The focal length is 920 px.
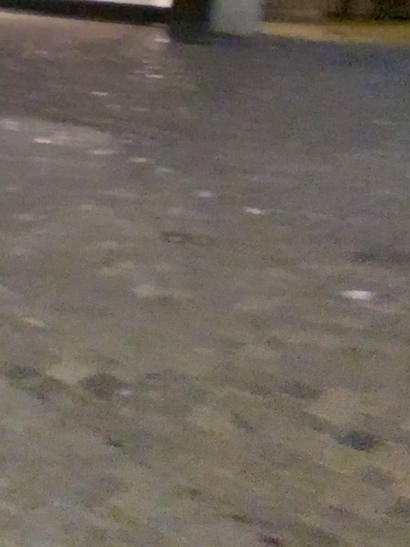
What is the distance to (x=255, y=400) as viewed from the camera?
2.71 metres

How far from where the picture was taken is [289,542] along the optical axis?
215 cm

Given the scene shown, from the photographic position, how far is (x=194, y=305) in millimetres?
3271

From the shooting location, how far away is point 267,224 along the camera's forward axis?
4.13m

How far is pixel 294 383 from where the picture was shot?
2812 mm

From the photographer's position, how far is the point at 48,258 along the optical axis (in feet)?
11.7

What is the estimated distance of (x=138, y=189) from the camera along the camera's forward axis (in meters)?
4.42

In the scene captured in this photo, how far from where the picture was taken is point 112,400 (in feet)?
8.72
